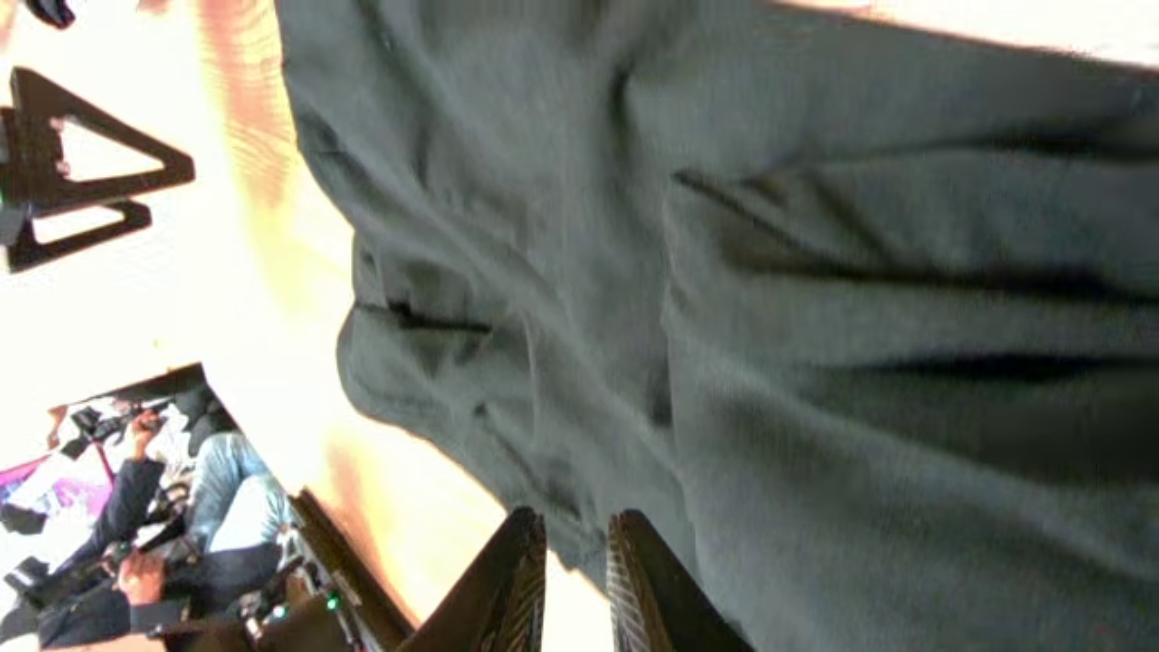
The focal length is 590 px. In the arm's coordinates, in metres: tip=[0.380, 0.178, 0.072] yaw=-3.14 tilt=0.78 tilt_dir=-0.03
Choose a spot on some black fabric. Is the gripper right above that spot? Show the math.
Black fabric: pixel (754, 310)
Spot straight below the gripper: (763, 400)
Gap right in the picture ≈ -0.005 m
Gap up in the picture ≈ 0.021 m
Picture right, in the arm's axes = (cos(yaw), sin(yaw)) = (cos(-3.14), sin(-3.14)) = (-1.000, -0.002)
Picture up, in the arm's axes = (-sin(yaw), cos(yaw)) = (0.002, -1.000)
Move = gap right × picture right + gap up × picture up = -0.005 × (-1.000, -0.002) + 0.021 × (0.002, -1.000) = (0.005, -0.021) m
New position = tip + move = (0.380, 0.178) + (0.005, -0.021) = (0.385, 0.157) m
Length of the move = √(0.005² + (-0.021)²) = 0.022 m
Lined up (within 0.02 m)? 0.022 ≥ 0.02, so no
